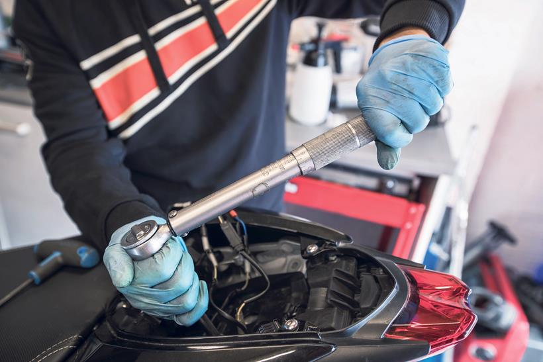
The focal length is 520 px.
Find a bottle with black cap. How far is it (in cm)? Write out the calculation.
Pixel: (314, 81)
Edge pixels: (304, 123), (323, 24)
Apparent span = sqrt((323 - 304)^2 + (123 - 24)^2) = 101 px
Actual span ≈ 25.2 cm
Depth = focal length * actual span / apparent span = 520 * 25.2 / 101 = 129.7 cm
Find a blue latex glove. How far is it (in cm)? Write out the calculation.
Pixel: (402, 92)
Edge pixels: (379, 163), (424, 36)
Apparent span = sqrt((424 - 379)^2 + (163 - 36)^2) = 135 px
Actual span ≈ 17.6 cm
Depth = focal length * actual span / apparent span = 520 * 17.6 / 135 = 67.8 cm
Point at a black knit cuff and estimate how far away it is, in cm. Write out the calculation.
Pixel: (128, 216)
Edge pixels: (105, 225), (156, 209)
Apparent span = sqrt((156 - 105)^2 + (225 - 209)^2) = 53 px
Actual span ≈ 7.8 cm
Depth = focal length * actual span / apparent span = 520 * 7.8 / 53 = 76.5 cm
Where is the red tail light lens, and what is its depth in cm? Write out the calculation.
Pixel: (434, 310)
Edge pixels: (430, 271), (437, 351)
Apparent span = sqrt((437 - 430)^2 + (351 - 271)^2) = 80 px
Actual span ≈ 10.0 cm
Depth = focal length * actual span / apparent span = 520 * 10.0 / 80 = 65.0 cm
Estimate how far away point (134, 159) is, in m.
1.029
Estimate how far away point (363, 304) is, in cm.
65.1
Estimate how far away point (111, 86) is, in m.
0.963
